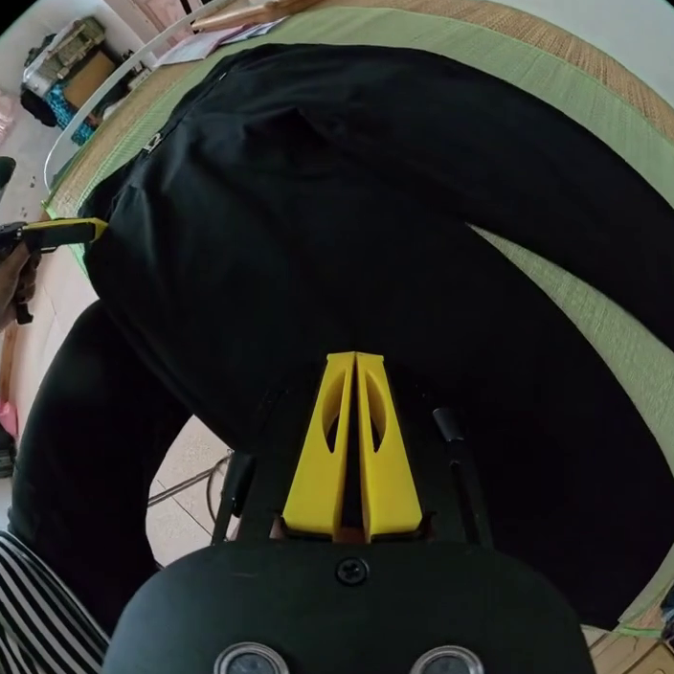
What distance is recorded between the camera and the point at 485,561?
0.126 feet

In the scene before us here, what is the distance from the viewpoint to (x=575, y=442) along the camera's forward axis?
189mm

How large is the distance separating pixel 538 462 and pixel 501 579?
23.4cm

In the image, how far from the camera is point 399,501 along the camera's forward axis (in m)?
0.06

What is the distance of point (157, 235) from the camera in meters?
0.30

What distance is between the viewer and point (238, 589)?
0.119ft

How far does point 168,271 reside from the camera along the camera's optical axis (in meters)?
0.29

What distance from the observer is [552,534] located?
0.580 ft

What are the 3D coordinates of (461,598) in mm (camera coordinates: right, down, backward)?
(24, 50, -33)

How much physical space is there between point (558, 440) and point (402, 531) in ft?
0.82

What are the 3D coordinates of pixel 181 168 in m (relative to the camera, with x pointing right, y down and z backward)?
(-0.223, -0.245, -0.312)

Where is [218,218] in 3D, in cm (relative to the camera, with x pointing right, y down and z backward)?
(-13.3, -13.4, -27.5)

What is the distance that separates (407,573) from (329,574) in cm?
1.6

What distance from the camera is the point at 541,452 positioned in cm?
19.3

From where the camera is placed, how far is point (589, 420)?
18.9 centimetres
